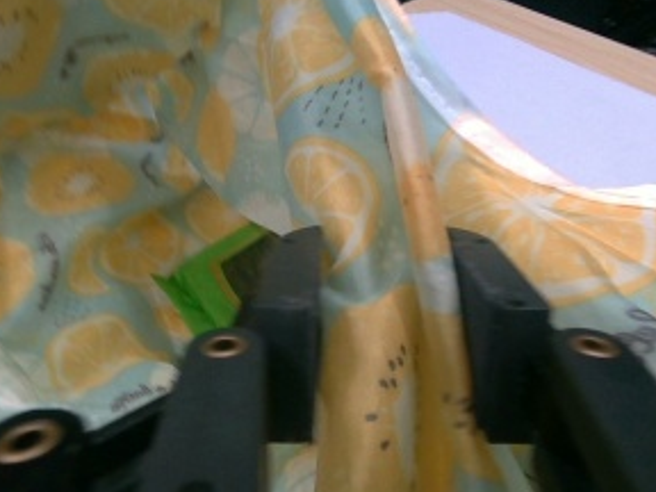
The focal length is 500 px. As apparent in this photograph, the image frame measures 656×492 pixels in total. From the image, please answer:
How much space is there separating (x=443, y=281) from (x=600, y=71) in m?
0.39

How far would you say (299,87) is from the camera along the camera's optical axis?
0.406 feet

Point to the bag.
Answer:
(386, 340)

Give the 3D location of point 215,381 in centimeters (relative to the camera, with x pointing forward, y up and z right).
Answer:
(6.2, -1.7, -1.4)

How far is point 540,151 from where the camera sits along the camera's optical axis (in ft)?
1.00

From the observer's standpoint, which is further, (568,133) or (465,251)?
(568,133)

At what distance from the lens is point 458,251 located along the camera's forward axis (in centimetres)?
9.1

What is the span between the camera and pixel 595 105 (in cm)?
33.3

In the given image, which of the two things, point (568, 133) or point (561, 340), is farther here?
point (568, 133)

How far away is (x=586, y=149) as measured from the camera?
0.995ft

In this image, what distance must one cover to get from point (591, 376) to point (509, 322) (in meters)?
0.01

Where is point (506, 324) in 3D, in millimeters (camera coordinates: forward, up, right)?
(72, -12, 26)

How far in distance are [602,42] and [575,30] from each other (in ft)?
0.10

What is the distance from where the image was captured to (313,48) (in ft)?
0.41

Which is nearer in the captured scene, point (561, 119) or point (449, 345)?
point (449, 345)

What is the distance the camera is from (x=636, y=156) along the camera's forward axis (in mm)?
297

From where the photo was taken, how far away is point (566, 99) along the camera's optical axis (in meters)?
0.34

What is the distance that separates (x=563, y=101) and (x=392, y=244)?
0.30m
